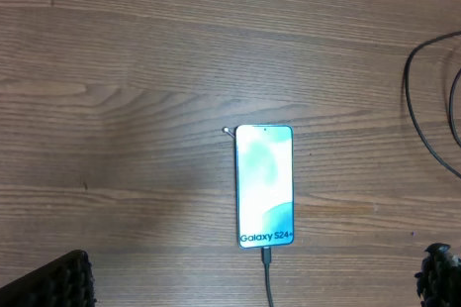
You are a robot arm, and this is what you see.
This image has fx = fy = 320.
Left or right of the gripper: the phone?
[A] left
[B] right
[B]

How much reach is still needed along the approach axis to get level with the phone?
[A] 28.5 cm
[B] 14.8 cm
[A]

